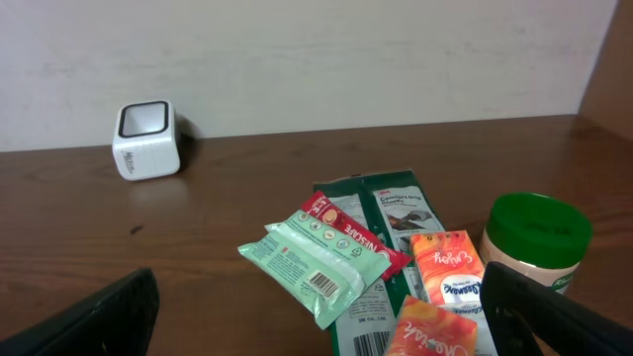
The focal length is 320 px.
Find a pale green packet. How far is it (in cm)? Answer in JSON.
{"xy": [319, 263], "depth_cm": 29.3}
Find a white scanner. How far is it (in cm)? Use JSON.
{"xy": [145, 132], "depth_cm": 48.6}
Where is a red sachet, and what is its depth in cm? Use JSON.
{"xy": [317, 207], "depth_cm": 38.2}
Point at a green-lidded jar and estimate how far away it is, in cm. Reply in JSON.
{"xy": [537, 232], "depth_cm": 24.0}
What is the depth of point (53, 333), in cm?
6.1
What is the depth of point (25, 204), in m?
0.448
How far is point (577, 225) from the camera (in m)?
0.241
